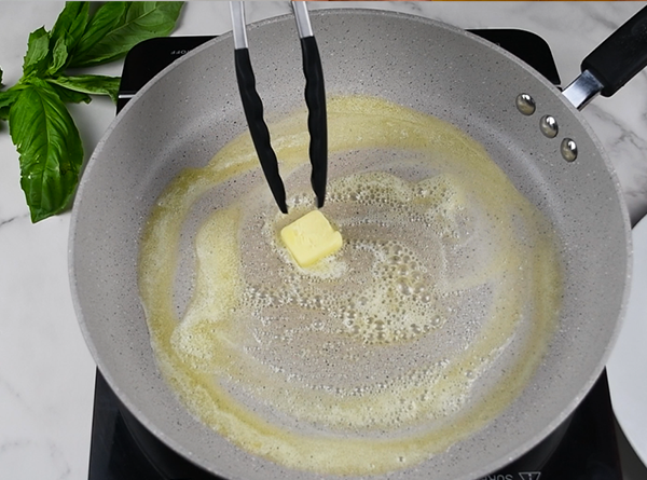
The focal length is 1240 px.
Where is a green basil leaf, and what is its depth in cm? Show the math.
Pixel: (45, 149)
Edges: (36, 79), (54, 214)
Size in pixels = √((54 - 36)² + (214 - 79)²) = 136 px
True size ≈ 7.7 cm
Distance = focal length · true size / size in pixels = 1240 · 7.7 / 136 = 70.2 cm
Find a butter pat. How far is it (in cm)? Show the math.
Pixel: (311, 238)
Edges: (283, 241), (341, 235)
Size in pixels = √((341 - 283)² + (241 - 235)²) = 58 px
True size ≈ 3.3 cm
Distance = focal length · true size / size in pixels = 1240 · 3.3 / 58 = 70.6 cm
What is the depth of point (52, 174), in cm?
70.1
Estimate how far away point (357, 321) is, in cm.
68.4
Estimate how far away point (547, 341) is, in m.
0.682
